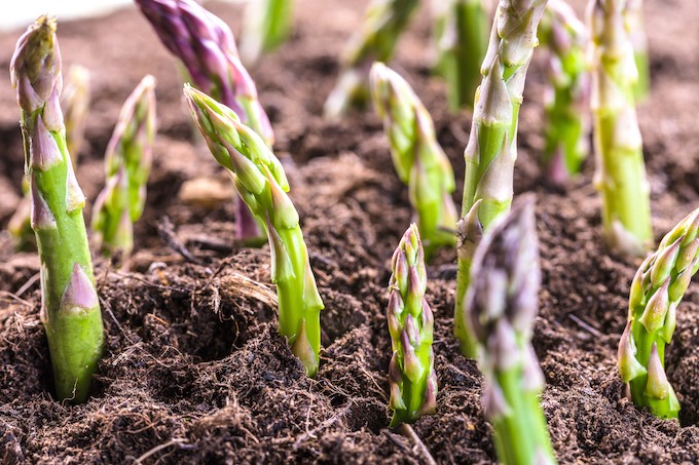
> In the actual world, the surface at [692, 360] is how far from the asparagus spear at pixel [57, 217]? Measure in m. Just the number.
0.211
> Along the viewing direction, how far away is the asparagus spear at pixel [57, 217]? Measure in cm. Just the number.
37.6
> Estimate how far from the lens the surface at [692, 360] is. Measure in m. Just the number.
0.413
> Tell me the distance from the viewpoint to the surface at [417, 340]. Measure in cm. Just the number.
37.6
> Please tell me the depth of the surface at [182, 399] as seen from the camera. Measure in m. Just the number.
0.383
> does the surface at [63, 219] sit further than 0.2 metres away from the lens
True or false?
True
